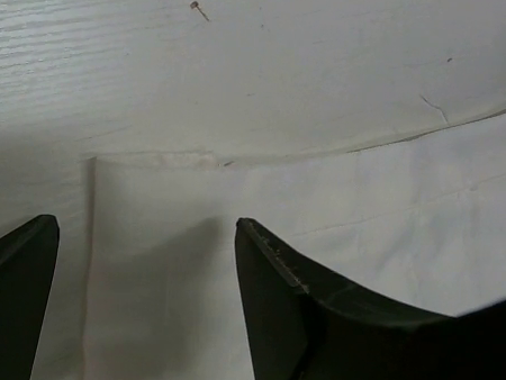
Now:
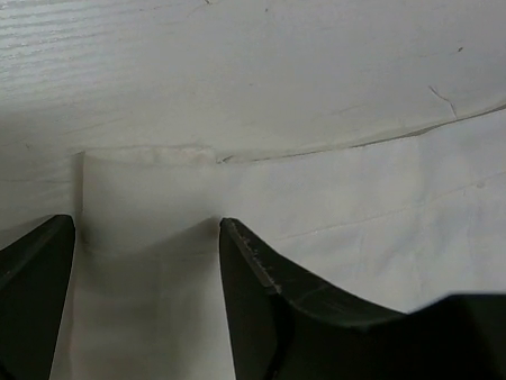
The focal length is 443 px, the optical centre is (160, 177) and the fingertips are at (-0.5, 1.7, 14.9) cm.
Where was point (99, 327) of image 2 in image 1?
[111, 322]
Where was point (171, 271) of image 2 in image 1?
[177, 268]
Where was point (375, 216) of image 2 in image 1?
[371, 217]
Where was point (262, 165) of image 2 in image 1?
[263, 169]
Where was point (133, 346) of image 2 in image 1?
[142, 341]
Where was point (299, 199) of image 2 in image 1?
[299, 201]
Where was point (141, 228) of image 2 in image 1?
[149, 227]
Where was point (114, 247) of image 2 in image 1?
[123, 246]
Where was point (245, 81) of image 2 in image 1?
[244, 91]
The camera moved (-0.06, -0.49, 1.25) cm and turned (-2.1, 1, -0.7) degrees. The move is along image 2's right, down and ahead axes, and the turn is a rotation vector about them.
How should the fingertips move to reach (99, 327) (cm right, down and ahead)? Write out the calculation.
Same point in image 1: (111, 322)
Lens distortion: small
With the camera's turn undone = (111, 322) rotated by (2.1, -1, 0.7) degrees = (102, 304)
Parallax in y = 304 - 327 = -23 px
Pixels from centre = 304 - 177 = 127 px
Depth = (focal length × move down - pixels from centre × move ahead) / parallax = (443 × (-0.49) - 127 × 1.25) / (-23) = (-217.07 - 158.75) / (-23) = -375.82 / (-23) = 16.3 cm
Right of the camera = (x - centre x) × depth / focal length = (99 - 160) × 16.3 / 443 = -2.2 cm
Down from the camera = (y - centre y) × depth / focal length = (327 - 177) × 16.3 / 443 = 5.5 cm
From the fingertips = (right, down, depth) - fingertips = (-2.2, 5.5, 16.3) - (-0.5, 1.7, 14.9) = (-1.7, 3.8, 1.4) cm
Between the fingers? no
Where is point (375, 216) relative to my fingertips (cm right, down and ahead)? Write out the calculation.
Same point in image 1: (371, 217)
Lens distortion: small
With the camera's turn undone = (371, 217) rotated by (2.1, -1, 0.7) degrees = (361, 203)
Parallax in x = 361 - 375 = -14 px
Pixels from centre = 361 - 160 = 201 px
Depth = (focal length × move right - pixels from centre × move ahead) / parallax = (443 × (-0.06) - 201 × 1.25) / (-14) = (-26.58 - 251.25) / (-14) = -277.83 / (-14) = 19.8 cm
Right of the camera = (x - centre x) × depth / focal length = (375 - 160) × 19.8 / 443 = 9.6 cm
Down from the camera = (y - centre y) × depth / focal length = (216 - 177) × 19.8 / 443 = 1.7 cm
From the fingertips = (right, down, depth) - fingertips = (9.6, 1.7, 19.8) - (-0.5, 1.7, 14.9) = (10.1, 0.0, 4.9) cm
Between the fingers? no
